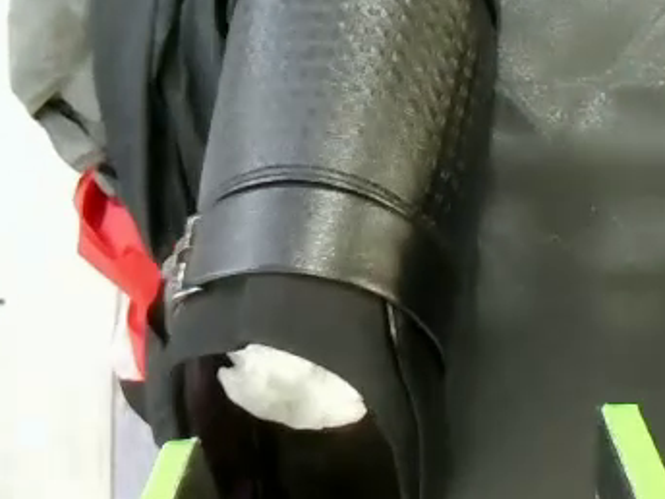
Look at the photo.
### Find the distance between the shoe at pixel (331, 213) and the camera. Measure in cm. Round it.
16 centimeters.

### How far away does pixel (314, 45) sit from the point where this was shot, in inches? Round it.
7 inches.

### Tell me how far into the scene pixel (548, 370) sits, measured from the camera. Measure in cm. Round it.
23 centimeters.

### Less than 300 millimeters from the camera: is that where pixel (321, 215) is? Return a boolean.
True

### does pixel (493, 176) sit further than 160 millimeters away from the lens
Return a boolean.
True

